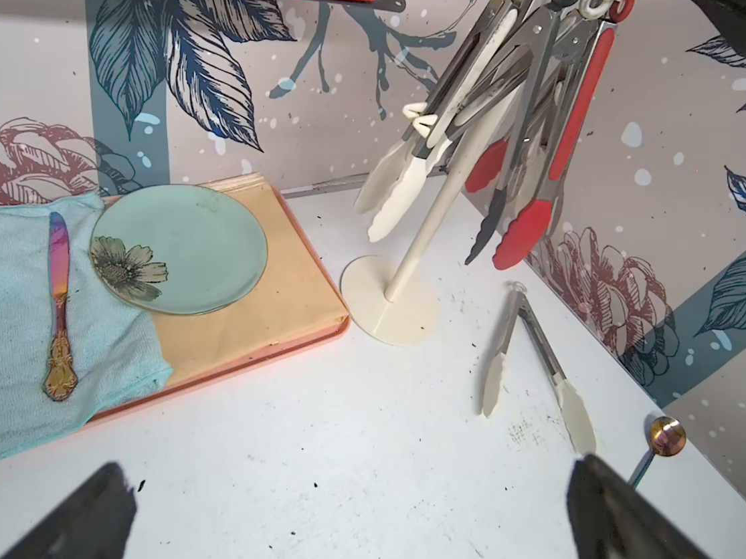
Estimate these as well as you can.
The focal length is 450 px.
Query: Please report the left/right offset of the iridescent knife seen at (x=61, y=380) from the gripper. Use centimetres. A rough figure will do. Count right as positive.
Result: -25
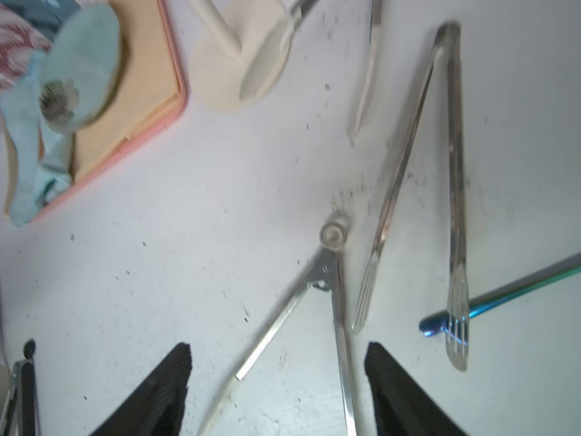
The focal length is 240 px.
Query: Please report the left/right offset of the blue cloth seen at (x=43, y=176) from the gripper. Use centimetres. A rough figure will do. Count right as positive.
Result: -33
